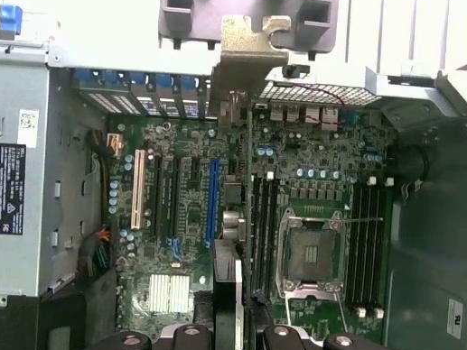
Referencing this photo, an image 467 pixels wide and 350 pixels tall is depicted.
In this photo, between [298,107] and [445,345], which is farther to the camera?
[298,107]

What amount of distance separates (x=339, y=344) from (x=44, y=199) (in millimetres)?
224

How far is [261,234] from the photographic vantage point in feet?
1.309

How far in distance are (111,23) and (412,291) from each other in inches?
17.25

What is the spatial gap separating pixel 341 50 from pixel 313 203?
0.187 meters

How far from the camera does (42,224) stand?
9.63 inches

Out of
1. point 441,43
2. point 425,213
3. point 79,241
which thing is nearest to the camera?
point 79,241

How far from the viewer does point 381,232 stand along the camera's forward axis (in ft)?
1.349

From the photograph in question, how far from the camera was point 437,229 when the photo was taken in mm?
334

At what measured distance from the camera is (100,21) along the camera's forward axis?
40.8 centimetres

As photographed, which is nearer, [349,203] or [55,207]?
[55,207]

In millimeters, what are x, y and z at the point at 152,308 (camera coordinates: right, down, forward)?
(-90, 149, 382)

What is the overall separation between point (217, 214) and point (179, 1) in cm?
23.6

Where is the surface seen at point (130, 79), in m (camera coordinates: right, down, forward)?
(-0.082, -0.076, 0.284)

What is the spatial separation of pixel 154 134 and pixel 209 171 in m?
0.075

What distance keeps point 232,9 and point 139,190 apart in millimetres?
235

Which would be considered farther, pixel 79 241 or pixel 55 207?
pixel 79 241

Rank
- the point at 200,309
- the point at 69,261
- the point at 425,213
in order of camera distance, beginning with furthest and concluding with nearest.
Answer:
the point at 425,213 → the point at 69,261 → the point at 200,309

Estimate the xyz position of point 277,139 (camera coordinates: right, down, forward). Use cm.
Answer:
(4.9, -3.9, 40.4)

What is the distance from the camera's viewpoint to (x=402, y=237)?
39.4 cm

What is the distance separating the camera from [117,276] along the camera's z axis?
38.3cm

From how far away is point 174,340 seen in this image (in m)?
0.097

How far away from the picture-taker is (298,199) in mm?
405
